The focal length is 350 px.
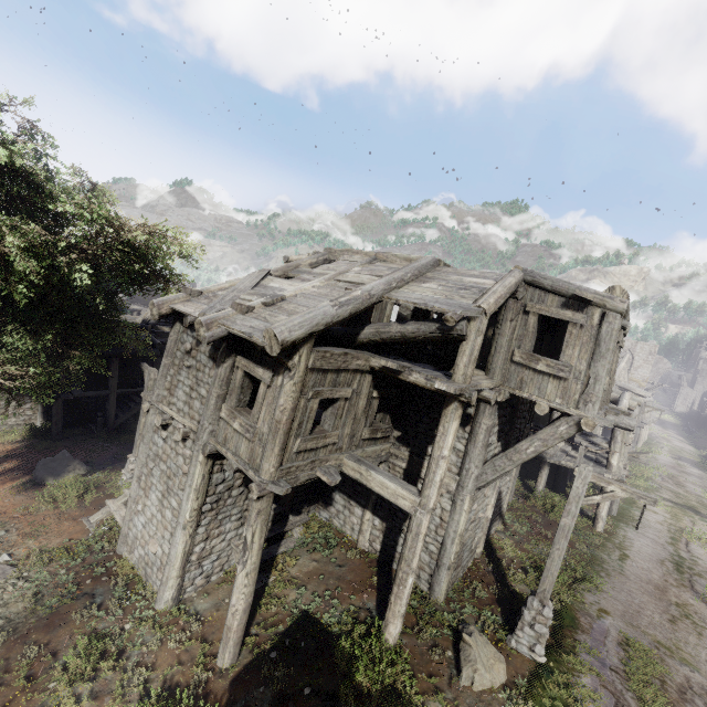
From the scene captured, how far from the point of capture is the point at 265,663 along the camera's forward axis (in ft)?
25.2

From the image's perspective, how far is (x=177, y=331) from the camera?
32.5ft

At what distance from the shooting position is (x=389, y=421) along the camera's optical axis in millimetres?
10531

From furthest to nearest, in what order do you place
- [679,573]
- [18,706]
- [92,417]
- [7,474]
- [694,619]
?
[92,417], [7,474], [679,573], [694,619], [18,706]

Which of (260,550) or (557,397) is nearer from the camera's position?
(260,550)

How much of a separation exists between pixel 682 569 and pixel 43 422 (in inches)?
1119

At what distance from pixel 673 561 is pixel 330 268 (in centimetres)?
1674

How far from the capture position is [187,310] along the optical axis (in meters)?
8.84

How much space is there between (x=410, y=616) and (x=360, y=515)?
3.07m

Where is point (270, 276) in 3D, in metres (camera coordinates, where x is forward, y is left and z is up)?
(11.11, 2.62, 2.41)

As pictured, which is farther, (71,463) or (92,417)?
(92,417)

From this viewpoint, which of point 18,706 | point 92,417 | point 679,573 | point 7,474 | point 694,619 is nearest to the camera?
point 18,706

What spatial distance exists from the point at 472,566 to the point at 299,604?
5.56m

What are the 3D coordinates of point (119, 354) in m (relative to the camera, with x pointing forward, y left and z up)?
(19.36, 12.80, -0.03)

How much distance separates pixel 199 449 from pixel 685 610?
15.2 m

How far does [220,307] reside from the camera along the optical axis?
870 cm

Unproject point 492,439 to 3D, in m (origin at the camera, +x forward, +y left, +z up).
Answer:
(9.95, -3.90, -2.41)

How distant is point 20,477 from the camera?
13992 mm

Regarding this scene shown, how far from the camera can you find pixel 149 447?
33.3ft

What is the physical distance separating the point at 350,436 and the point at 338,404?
1.29 meters

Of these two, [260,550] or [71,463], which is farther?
[71,463]

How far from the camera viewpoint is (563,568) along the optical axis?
11.8 m

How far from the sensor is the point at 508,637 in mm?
8852
